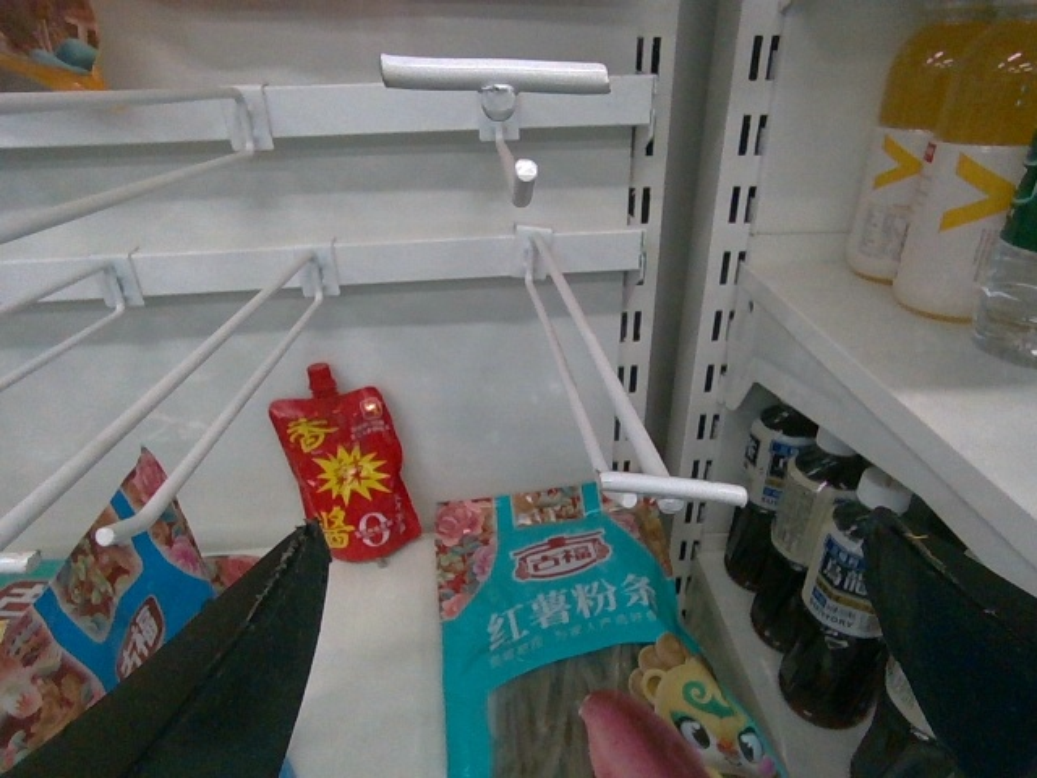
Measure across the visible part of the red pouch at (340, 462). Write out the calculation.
Physical size ≈ 9.1 cm
Opposite edges: (296, 479), (400, 441)
Size in the image = sqrt((400 - 296)^2 + (479 - 441)^2) = 111 px
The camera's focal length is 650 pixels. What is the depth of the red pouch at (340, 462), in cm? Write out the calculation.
Depth = focal length * physical size / size in the image = 650 * 9.1 / 111 = 53.3 cm
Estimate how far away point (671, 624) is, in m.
0.46
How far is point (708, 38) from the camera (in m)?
0.45
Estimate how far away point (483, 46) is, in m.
0.41
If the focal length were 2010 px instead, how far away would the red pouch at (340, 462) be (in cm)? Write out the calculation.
Depth = focal length * physical size / size in the image = 2010 * 9.1 / 111 = 164.8 cm
